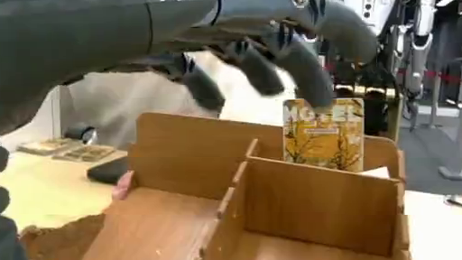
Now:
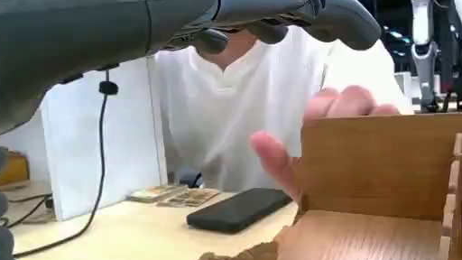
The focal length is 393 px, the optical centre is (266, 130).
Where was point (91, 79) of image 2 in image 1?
out of view
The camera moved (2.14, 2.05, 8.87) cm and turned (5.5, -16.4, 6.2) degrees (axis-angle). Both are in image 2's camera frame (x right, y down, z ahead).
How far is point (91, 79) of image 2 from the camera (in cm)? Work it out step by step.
Same point in image 1: out of view, so can't triangulate
Depth ≈ 59.6 cm
